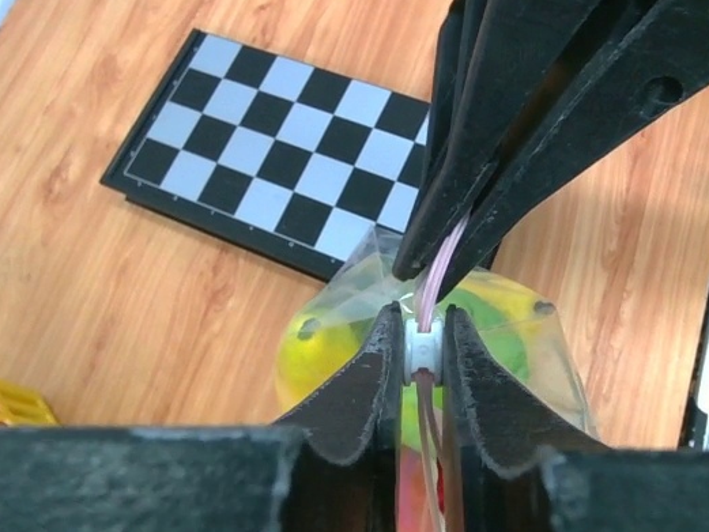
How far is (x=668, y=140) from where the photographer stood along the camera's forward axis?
17.39 inches

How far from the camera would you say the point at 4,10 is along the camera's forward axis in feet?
2.120

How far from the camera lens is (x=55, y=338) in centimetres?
51.5

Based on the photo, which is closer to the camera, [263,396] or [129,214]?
[263,396]

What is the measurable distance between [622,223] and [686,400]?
0.453 ft

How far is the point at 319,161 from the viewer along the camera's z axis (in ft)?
1.522

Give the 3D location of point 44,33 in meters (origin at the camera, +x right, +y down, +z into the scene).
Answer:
(-0.306, -0.232, 0.618)

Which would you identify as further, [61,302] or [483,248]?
[61,302]

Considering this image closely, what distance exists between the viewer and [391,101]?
465mm

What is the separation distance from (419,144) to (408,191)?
0.129 feet

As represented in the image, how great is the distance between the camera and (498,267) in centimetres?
44.4

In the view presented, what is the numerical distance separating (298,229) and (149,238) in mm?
149

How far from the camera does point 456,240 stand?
0.470 ft

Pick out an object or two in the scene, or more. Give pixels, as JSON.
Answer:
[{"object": "pink wires", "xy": [440, 270]}]

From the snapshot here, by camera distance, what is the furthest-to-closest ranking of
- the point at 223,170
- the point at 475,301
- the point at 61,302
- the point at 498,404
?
the point at 61,302, the point at 223,170, the point at 475,301, the point at 498,404

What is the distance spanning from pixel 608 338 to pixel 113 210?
425 millimetres

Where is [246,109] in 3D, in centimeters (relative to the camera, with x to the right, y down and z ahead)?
(-8.6, -12.8, 49.3)

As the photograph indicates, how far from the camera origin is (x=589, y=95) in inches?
4.34
